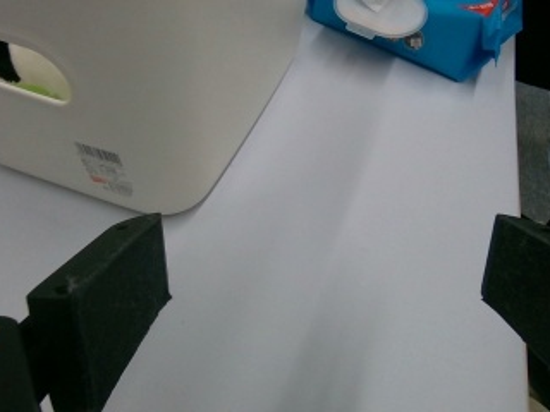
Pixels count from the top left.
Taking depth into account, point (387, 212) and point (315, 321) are 9.7 cm apart.
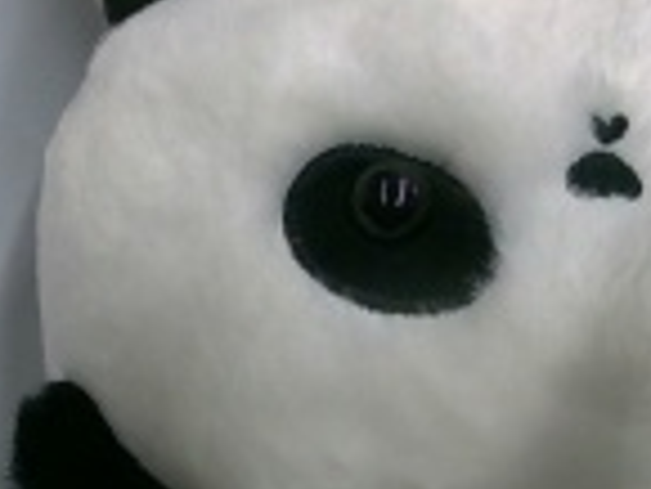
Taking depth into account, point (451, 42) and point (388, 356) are 4.0 cm apart.
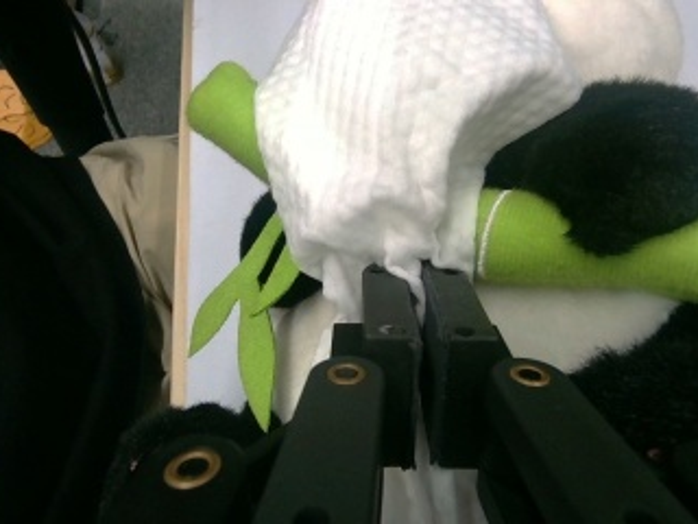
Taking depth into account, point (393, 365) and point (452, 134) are 4.4 cm apart.
